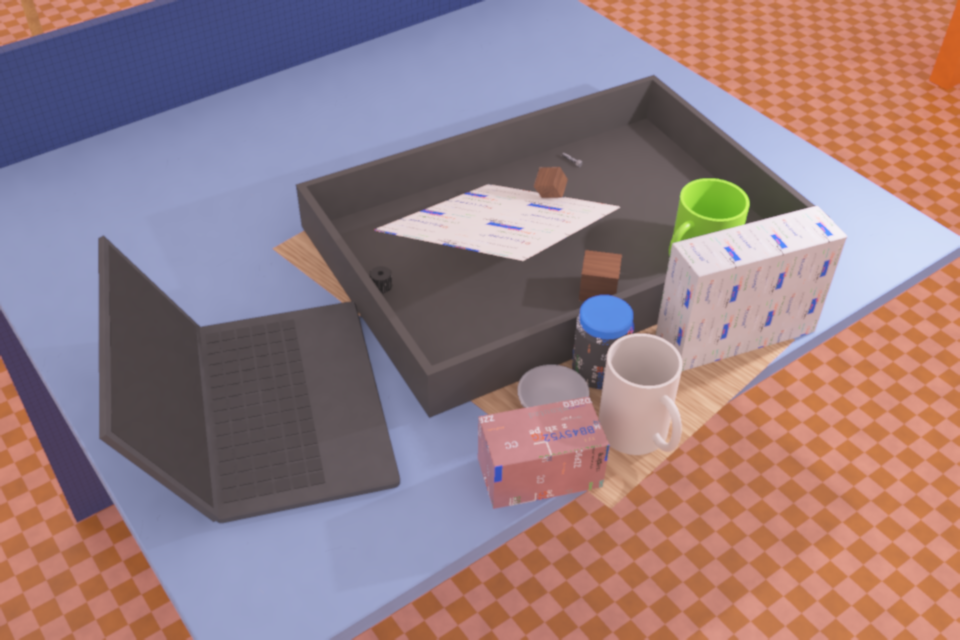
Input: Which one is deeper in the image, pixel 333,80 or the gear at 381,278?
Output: Pixel 333,80.
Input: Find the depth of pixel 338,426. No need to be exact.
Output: ~1.2 m.
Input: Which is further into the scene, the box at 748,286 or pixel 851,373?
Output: Pixel 851,373.
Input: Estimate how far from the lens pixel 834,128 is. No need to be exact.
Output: ~3.1 m.
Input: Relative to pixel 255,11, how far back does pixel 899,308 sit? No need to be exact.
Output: ~0.9 m.
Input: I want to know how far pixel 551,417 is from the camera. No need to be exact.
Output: ~1.1 m.
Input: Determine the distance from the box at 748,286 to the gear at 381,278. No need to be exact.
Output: ~0.5 m.
